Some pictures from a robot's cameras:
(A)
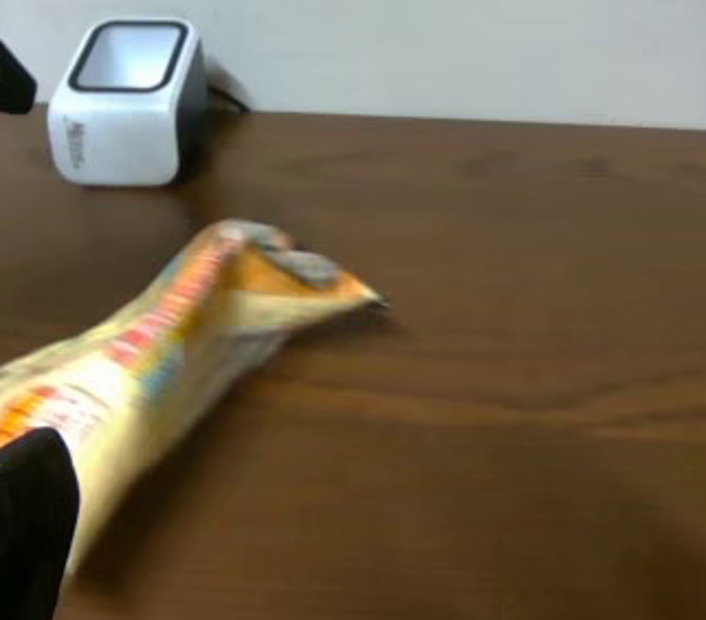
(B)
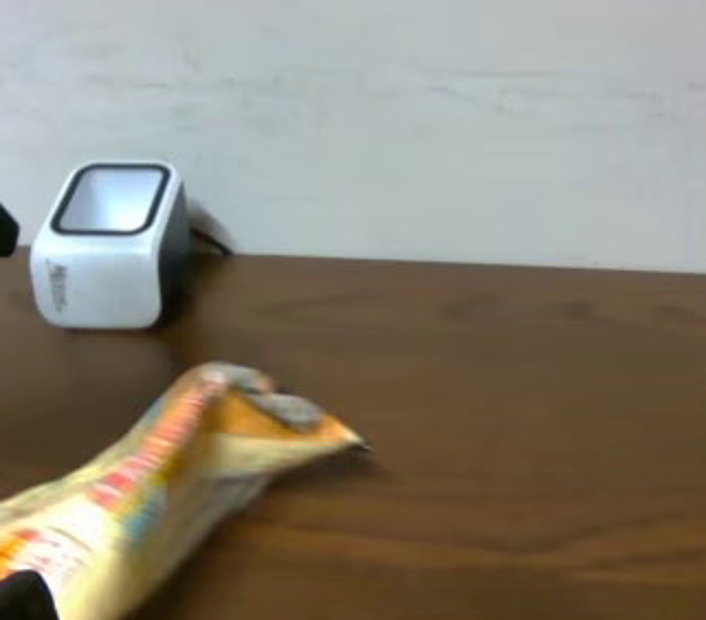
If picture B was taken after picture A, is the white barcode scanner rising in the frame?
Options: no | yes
no
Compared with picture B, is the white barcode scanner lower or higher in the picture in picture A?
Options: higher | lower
higher
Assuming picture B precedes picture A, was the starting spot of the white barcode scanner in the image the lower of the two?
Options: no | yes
yes
